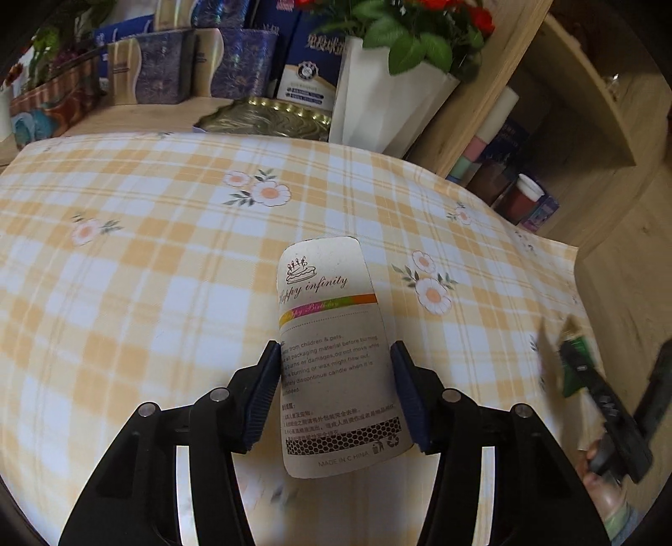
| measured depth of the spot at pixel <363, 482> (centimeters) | 11.4 |
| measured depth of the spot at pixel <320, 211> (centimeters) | 23.0 |
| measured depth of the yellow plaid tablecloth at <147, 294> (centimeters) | 13.5 |
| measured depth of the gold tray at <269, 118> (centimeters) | 38.6 |
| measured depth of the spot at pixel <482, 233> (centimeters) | 32.3 |
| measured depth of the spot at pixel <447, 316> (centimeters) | 20.8 |
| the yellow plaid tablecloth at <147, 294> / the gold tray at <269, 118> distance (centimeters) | 38.9 |
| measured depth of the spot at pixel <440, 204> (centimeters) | 31.6 |
